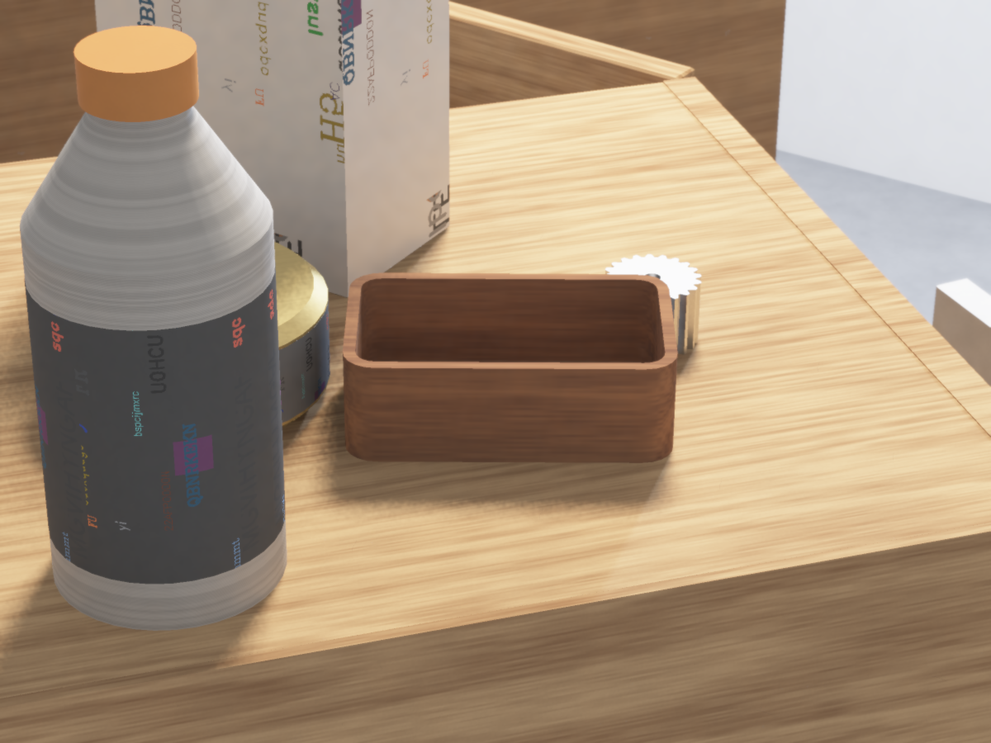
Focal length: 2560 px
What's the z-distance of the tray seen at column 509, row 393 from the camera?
around 74.4 cm
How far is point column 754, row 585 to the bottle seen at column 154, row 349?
around 18.3 cm
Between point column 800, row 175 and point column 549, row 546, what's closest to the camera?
point column 549, row 546
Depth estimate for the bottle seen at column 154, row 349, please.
around 63.9 cm
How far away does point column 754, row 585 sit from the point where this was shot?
around 70.9 cm
